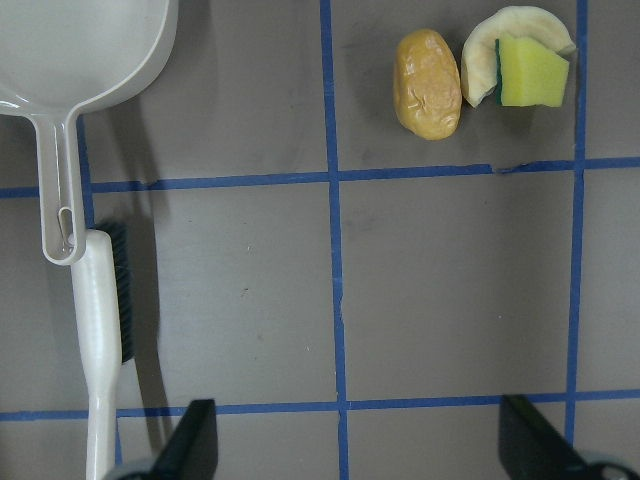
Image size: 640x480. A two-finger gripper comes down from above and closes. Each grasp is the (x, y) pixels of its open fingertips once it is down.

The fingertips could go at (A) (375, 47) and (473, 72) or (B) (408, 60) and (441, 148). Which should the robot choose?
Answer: A

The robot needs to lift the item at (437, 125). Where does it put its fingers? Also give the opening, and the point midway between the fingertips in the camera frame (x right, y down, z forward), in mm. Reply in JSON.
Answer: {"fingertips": [[382, 94], [465, 84]], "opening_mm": 74, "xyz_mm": [91, -135, 413]}

